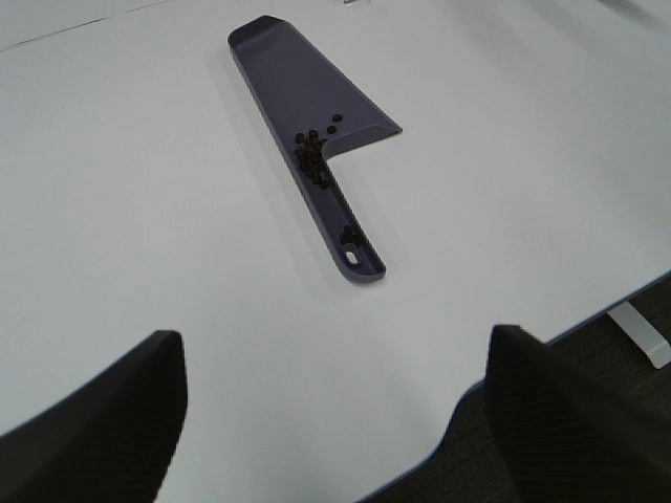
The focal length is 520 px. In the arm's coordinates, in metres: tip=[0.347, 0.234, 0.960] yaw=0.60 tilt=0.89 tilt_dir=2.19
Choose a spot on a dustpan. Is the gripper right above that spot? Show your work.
Dustpan: at (299, 85)
Where the gripper would land: (332, 469)
Gap right in the image ≈ -0.037 m
Gap up in the image ≈ 0.360 m
Image right, in the arm's axes = (cos(yaw), sin(yaw)) = (cos(0.60), sin(0.60)) = (0.825, 0.565)
Image up, in the arm's axes = (-sin(yaw), cos(yaw)) = (-0.565, 0.825)
Move = gap right × image right + gap up × image up = -0.037 × (0.825, 0.565) + 0.360 × (-0.565, 0.825) = (-0.234, 0.276) m
Target = tip + move = (0.347, 0.234) + (-0.234, 0.276) = (0.113, 0.510) m
Length of the move = √((-0.234)² + 0.276²) = 0.362 m
Lined up (within 0.02 m)? 0.362 ≥ 0.02, so no
